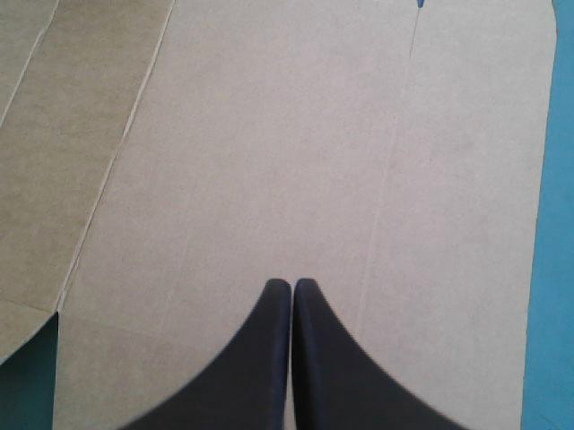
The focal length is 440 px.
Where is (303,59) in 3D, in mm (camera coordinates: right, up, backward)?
(13, 101, -332)

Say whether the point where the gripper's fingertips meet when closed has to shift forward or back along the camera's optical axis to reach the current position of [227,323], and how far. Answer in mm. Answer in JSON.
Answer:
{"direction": "forward", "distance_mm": 159}

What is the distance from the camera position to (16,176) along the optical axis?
1.037ft

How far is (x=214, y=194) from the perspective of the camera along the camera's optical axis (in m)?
0.306

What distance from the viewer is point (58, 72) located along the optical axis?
33.8cm

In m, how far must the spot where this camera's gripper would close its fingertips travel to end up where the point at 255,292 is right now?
0.169

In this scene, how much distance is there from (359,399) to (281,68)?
0.959ft

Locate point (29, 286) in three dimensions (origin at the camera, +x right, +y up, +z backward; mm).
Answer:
(-168, -60, -294)

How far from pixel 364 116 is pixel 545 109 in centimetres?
12.5

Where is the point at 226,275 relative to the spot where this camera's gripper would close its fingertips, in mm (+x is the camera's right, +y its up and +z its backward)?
(-40, -21, -168)

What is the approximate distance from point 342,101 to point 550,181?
0.490ft

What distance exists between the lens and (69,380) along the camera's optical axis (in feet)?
0.904

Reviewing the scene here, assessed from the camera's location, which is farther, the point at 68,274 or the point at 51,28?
the point at 51,28

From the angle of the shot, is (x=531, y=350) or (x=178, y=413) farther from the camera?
(x=531, y=350)

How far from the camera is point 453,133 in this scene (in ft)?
1.020

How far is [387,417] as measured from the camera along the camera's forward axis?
62 mm

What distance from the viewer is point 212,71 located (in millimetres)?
333

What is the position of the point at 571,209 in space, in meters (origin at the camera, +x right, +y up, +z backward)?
(0.187, -0.010, -0.293)

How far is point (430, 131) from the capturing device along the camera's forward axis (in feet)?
1.024

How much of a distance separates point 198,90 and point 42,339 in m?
0.196

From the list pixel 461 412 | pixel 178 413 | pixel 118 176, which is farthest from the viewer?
pixel 118 176

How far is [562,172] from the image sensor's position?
0.300 metres

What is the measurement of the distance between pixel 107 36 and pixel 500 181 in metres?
0.307

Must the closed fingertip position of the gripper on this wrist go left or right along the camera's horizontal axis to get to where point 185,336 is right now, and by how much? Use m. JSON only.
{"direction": "left", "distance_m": 0.065}

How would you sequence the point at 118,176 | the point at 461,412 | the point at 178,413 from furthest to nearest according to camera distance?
the point at 118,176 > the point at 461,412 > the point at 178,413

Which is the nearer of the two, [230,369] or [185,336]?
[230,369]

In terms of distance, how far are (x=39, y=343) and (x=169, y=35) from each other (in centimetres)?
23.4
